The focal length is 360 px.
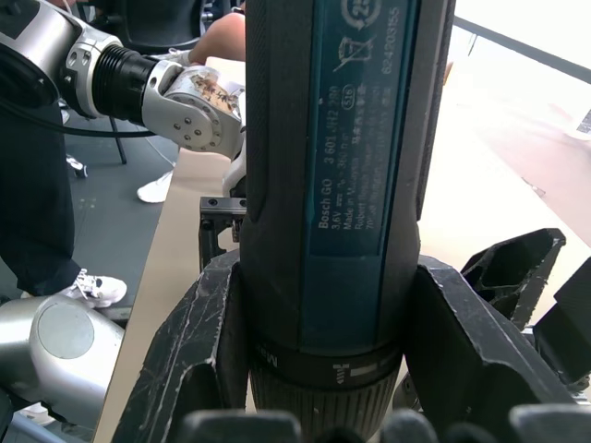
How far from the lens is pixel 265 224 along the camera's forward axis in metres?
0.066

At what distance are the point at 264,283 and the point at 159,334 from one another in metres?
0.020

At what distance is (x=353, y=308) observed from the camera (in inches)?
2.65

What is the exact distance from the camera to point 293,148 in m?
0.060

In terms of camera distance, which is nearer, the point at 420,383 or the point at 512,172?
the point at 420,383

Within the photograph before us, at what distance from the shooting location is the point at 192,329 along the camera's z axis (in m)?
0.061

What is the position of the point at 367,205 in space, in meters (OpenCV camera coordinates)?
(0.011, -0.003, 0.061)

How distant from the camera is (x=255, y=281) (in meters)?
0.071

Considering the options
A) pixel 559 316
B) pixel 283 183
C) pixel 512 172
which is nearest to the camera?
pixel 283 183

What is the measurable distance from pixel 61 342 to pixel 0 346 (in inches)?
1.56

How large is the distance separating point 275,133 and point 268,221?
16 mm

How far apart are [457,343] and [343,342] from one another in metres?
0.020

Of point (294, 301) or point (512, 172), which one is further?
point (512, 172)

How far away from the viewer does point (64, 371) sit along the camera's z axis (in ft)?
0.959

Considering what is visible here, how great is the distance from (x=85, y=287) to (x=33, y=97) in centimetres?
83.5

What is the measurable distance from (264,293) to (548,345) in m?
0.144

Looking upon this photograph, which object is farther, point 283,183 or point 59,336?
point 59,336

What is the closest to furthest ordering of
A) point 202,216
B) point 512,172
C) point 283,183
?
point 283,183, point 202,216, point 512,172

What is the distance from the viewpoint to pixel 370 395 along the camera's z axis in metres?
0.078

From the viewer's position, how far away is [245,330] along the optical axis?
79 mm

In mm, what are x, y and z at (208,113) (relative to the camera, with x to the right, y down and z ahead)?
(-65, -81, 260)

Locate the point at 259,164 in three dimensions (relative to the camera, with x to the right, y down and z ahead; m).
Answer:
(-0.007, -0.011, 0.064)

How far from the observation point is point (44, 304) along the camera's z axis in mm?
314
